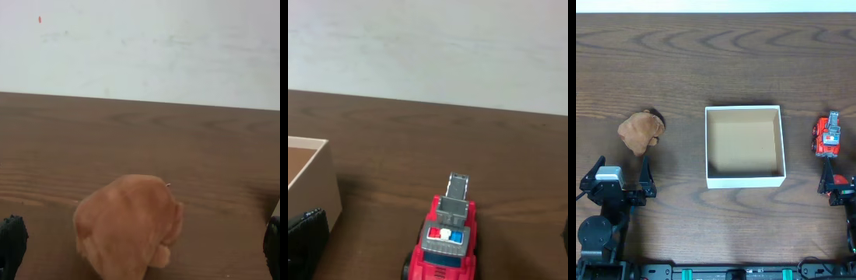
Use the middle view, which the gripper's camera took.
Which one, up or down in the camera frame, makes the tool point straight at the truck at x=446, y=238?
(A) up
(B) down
B
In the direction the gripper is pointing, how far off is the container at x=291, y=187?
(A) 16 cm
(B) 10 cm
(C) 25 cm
B
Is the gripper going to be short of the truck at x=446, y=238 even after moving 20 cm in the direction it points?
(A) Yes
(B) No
B
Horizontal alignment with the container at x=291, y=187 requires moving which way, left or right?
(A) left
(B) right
A
